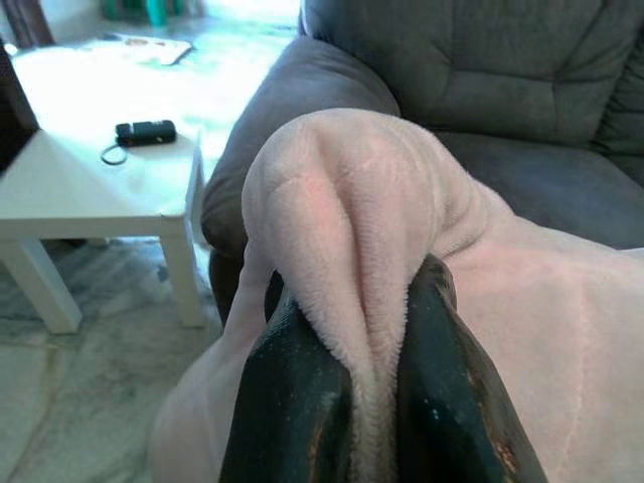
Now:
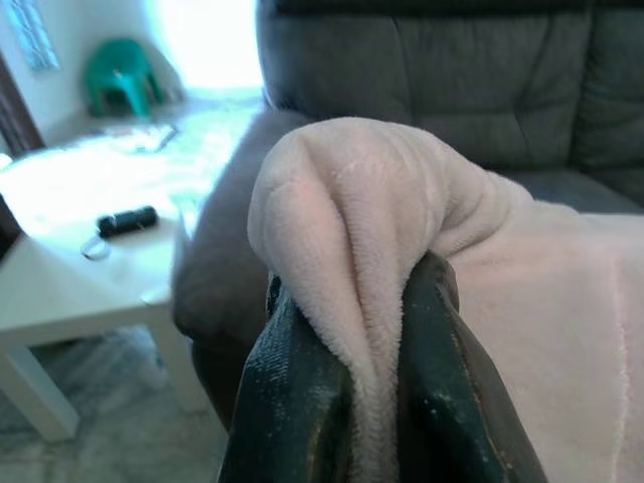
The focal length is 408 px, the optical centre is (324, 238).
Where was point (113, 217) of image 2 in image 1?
[132, 126]
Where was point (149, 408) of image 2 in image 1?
[148, 316]
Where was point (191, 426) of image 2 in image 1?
[187, 338]
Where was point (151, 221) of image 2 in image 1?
[170, 136]
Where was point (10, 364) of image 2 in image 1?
[23, 254]
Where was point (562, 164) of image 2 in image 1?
[586, 143]
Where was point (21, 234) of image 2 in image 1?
[38, 130]
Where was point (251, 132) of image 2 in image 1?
[285, 59]
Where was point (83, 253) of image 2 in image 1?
[100, 156]
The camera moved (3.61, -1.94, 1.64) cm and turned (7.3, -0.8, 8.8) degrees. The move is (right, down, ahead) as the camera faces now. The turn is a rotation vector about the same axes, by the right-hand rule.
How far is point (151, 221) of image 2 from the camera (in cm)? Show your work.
Same point in image 1: (170, 136)
Lens distortion: small
Corrected for the turn = (170, 136) rotated by (-7.3, 0.8, -8.8) degrees = (170, 213)
Shift in x = 170 − 151 = 19 px
Pixels from centre = 170 − 324 = -154 px
Depth = (focal length × move right − pixels from centre × move ahead) ÷ shift = (408 × 3.61 − (-154) × 1.64) ÷ 19 = (1472.88 − (-252.56)) ÷ 19 = 1725.44 ÷ 19 = 90.8 cm
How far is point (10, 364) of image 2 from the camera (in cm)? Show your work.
Same point in image 1: (23, 254)
Lens distortion: small
Corrected for the turn = (23, 254) rotated by (-7.3, 0.8, -8.8) degrees = (36, 352)
Shift in x = 36 − 10 = 26 px
Pixels from centre = 36 − 324 = -288 px
Depth = (focal length × move right − pixels from centre × move ahead) ÷ shift = (408 × 3.61 − (-288) × 1.64) ÷ 26 = (1472.88 − (-472.32)) ÷ 26 = 1945.2 ÷ 26 = 74.8 cm
